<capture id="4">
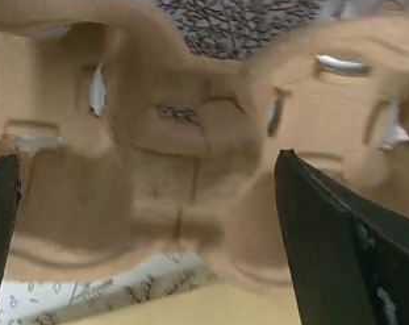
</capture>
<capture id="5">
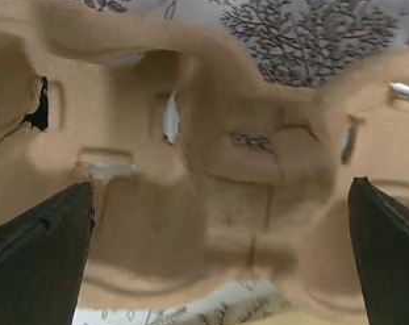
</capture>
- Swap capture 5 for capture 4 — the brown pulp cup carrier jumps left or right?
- Left
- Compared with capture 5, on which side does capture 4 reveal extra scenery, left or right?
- Right
